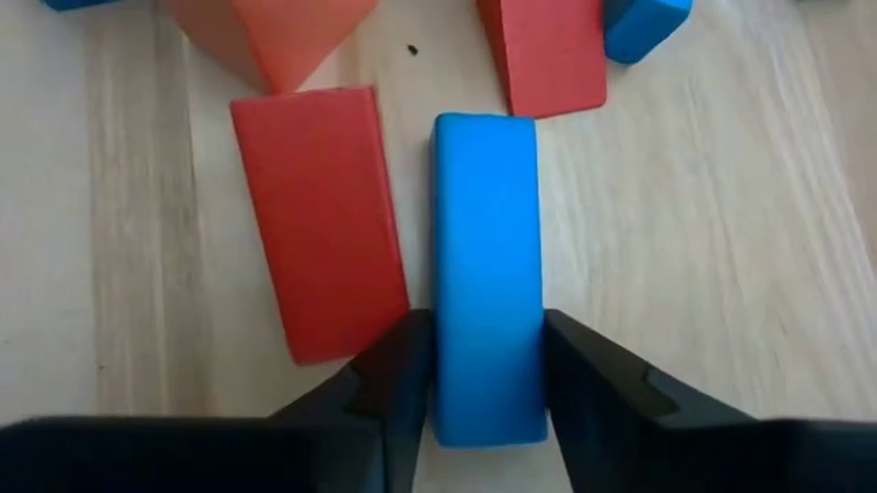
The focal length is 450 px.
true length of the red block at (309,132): 2.1 inches
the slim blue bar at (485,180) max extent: 2.7 inches
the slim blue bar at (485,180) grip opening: 0.9 inches
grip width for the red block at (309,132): 1.0 inches
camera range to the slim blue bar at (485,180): 3.7 inches
